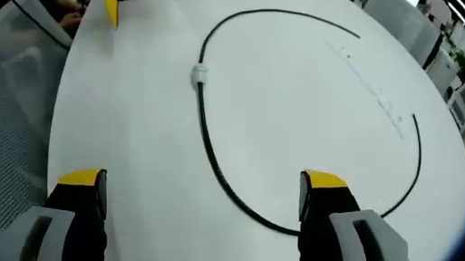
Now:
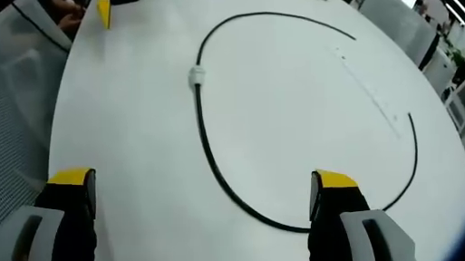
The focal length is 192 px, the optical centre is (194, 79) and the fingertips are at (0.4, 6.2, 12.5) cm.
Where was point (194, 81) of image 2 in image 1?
[197, 79]
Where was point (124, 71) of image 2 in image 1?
[128, 68]
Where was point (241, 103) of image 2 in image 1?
[245, 103]
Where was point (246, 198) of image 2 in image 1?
[246, 201]
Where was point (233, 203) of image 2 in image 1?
[235, 205]
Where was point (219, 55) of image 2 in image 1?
[223, 52]
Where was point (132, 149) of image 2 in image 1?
[138, 147]
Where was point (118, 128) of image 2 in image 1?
[122, 126]
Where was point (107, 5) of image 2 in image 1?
[115, 4]
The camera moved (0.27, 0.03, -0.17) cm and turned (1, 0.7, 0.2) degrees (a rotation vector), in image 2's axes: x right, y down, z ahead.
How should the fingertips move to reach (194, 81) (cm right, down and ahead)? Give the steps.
Match in image 1: (197, 79)
Lens distortion: small
Without the rotation = (197, 79) rotated by (-1, -0.7, -0.2) degrees = (195, 82)
Shift in x = 195 − 194 = 1 px, too small to triangulate
Depth by eye ≈ 28.9 cm
Right of the camera = (x − centre x) × depth ÷ focal length = (194 − 194) × 28.9 ÷ 192 = 0.0 cm
Down from the camera = (y − centre y) × depth ÷ focal length = (81 − 79) × 28.9 ÷ 192 = 0.3 cm
Offset = (right, down, depth) − fingertips = (0.0, 0.3, 28.9) − (0.4, 6.2, 12.5) = (-0.4, -5.9, 16.4) cm
Would the fingertips close on that exact spot? no
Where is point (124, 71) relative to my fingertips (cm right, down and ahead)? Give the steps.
Match in image 1: (128, 68)
Lens distortion: small
Without the rotation = (128, 68) rotated by (-1, -0.7, -0.2) degrees = (125, 72)
Shift in x = 125 − 124 = 1 px, too small to triangulate
Depth by eye ≈ 30.8 cm
Right of the camera ≈ -11.7 cm
Down from the camera ≈ -1.3 cm
Offset = (right, down, depth) − fingertips = (-11.7, -1.3, 30.8) − (0.4, 6.2, 12.5) = (-12.1, -7.5, 18.3) cm
Would the fingertips close on that exact spot? no
